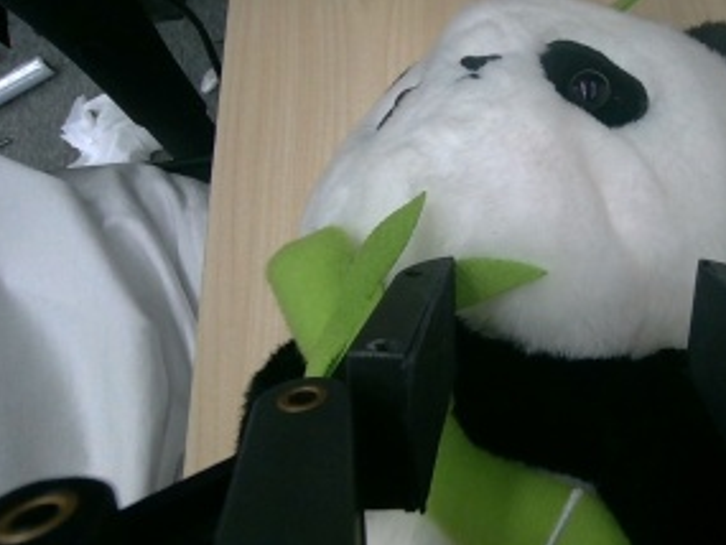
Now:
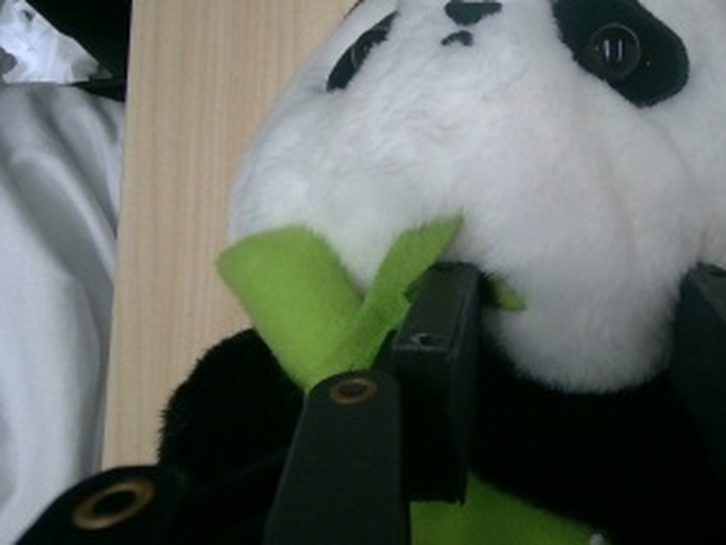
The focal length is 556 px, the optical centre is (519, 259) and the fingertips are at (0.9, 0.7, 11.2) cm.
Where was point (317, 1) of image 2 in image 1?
[365, 84]
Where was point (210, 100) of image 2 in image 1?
[279, 166]
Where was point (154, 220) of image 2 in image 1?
[231, 262]
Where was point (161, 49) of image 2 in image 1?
[241, 128]
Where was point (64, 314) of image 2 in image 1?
[141, 350]
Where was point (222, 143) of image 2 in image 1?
[288, 199]
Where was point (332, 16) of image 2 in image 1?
[376, 94]
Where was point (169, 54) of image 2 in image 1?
[247, 132]
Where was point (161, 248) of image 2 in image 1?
[237, 284]
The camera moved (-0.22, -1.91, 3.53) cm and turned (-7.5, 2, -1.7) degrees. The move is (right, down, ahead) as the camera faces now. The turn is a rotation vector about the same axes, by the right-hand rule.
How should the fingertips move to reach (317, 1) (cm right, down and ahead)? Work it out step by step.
In image 1: (365, 84)
Lens distortion: small
Corrected for the turn = (365, 84) rotated by (7.5, -2, 1.7) degrees = (342, -8)
Parallax in x = 342 - 317 = 25 px
Pixels from centre = 342 - 519 = -177 px
Depth = (focal length * move right - pixels from centre * move ahead) / parallax = (556 * (-0.22) - (-177) * 3.53) / 25 = (-122.32 - (-624.81)) / 25 = 502.49 / 25 = 20.1 cm
Right of the camera = (x - centre x) * depth / focal length = (317 - 519) * 20.1 / 556 = -7.3 cm
Down from the camera = (y - centre y) * depth / focal length = (1 - 259) * 20.1 / 556 = -9.3 cm
Offset = (right, down, depth) - fingertips = (-7.3, -9.3, 20.1) - (0.9, 0.7, 11.2) = (-8.2, -10.0, 8.9) cm
Would the fingertips close on that exact spot? no
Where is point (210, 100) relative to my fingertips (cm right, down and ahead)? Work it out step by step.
In image 1: (279, 166)
Lens distortion: small
Corrected for the turn = (279, 166) rotated by (7.5, -2, 1.7) degrees = (251, 79)
Parallax in x = 251 - 210 = 41 px
Pixels from centre = 251 - 519 = -268 px
Depth = (focal length * move right - pixels from centre * move ahead) / parallax = (556 * (-0.22) - (-268) * 3.53) / 41 = (-122.32 - (-946.04)) / 41 = 823.72 / 41 = 20.1 cm
Right of the camera = (x - centre x) * depth / focal length = (210 - 519) * 20.1 / 556 = -11.2 cm
Down from the camera = (y - centre y) * depth / focal length = (100 - 259) * 20.1 / 556 = -5.7 cm
Offset = (right, down, depth) - fingertips = (-11.2, -5.7, 20.1) - (0.9, 0.7, 11.2) = (-12.1, -6.4, 8.9) cm
Would the fingertips close on that exact spot? no
